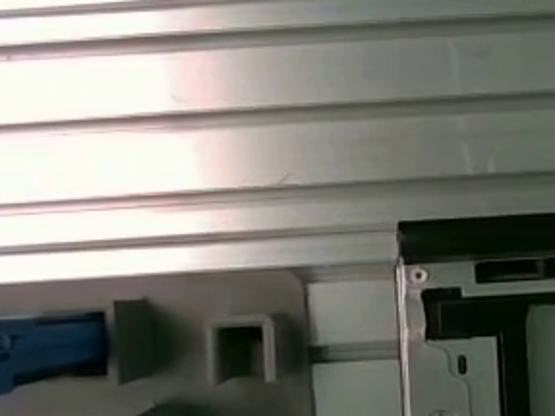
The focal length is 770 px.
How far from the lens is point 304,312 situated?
0.374 metres

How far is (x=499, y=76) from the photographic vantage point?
375 mm

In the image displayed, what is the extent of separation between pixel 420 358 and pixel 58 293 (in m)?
0.240

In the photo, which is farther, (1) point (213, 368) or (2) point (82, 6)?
(2) point (82, 6)

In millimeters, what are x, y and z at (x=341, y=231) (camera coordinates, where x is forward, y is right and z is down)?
(379, 32, 12)

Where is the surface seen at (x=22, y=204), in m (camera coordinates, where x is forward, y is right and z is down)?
(0.404, -0.125, -0.001)

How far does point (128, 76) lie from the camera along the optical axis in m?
0.402

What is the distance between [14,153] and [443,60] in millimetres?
219

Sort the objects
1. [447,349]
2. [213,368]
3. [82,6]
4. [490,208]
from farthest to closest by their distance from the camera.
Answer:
[82,6] > [490,208] > [213,368] > [447,349]

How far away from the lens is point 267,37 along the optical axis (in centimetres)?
39.4

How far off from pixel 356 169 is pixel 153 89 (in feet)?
0.356

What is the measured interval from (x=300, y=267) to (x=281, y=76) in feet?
0.313

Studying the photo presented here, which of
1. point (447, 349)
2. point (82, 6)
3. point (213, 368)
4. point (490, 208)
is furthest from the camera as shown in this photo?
point (82, 6)

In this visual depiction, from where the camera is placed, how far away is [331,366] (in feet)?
1.224

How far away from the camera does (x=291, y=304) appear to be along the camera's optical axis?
0.375m

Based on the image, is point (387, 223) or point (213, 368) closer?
point (213, 368)

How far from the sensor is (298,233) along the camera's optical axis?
1.254 feet

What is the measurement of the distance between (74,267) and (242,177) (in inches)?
3.74

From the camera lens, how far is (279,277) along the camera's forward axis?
378 mm

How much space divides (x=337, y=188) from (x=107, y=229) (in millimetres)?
116

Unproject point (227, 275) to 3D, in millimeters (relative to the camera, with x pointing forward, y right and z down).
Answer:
(382, -24, 34)

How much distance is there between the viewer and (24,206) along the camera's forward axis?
1.326 ft

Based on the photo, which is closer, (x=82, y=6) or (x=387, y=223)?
(x=387, y=223)
